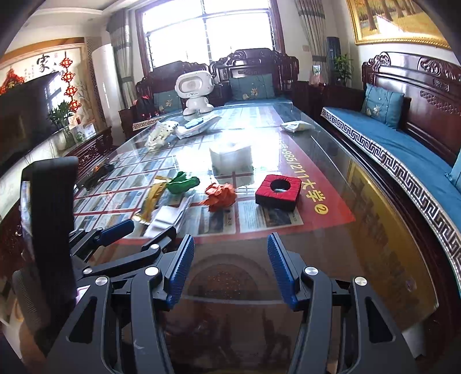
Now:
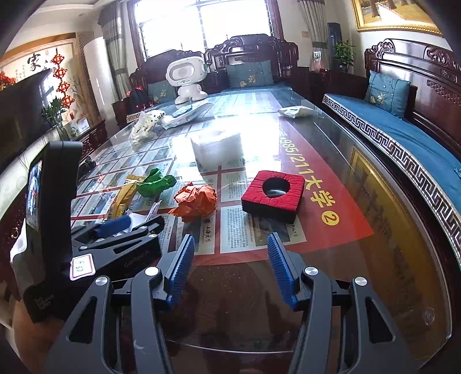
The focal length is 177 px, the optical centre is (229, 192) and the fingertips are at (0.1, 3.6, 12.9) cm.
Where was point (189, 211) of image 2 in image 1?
[217, 201]
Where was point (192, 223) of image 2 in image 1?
[216, 213]
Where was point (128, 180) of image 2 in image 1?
[156, 180]
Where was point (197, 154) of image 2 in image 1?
[215, 161]
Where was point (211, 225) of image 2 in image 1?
[231, 214]
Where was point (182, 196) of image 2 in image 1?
[211, 191]
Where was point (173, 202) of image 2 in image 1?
[198, 198]
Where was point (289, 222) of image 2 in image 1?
[290, 211]
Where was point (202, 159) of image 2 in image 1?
[220, 165]
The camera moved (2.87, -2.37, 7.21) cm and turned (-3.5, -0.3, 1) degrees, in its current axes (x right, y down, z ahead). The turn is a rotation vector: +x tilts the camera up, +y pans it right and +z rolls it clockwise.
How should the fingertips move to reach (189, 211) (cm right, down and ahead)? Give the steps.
Same point in image 1: (217, 201)
Lens distortion: small
Corrected for the turn = (217, 201) rotated by (3.5, 0.3, -1) degrees = (218, 190)
Shift in x = 218 − 189 = 29 px
Pixels from centre = 218 − 229 = -11 px
Depth = (focal length × move right − pixels from centre × move ahead) / shift = (177 × 2.87 − (-11) × 7.21) / 29 = (507.99 − (-79.31)) / 29 = 587.3 / 29 = 20.3 cm
Right of the camera = (x − centre x) × depth / focal length = (189 − 229) × 20.3 / 177 = -4.6 cm
Down from the camera = (y − centre y) × depth / focal length = (211 − 192) × 20.3 / 177 = 2.2 cm
From the fingertips = (right, down, depth) − fingertips = (-4.6, 2.2, 20.3) − (0.1, 3.6, 12.9) = (-4.7, -1.4, 7.4) cm
Between the fingers? no
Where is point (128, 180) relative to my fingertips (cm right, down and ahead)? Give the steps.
Same point in image 1: (156, 180)
Lens distortion: too large to triangulate
Estimated depth ≈ 28.1 cm
Right of the camera ≈ -18.0 cm
Down from the camera ≈ -2.2 cm
From the fingertips = (right, down, depth) − fingertips = (-18.0, -2.2, 28.1) − (0.1, 3.6, 12.9) = (-18.1, -5.8, 15.2) cm
Between the fingers? no
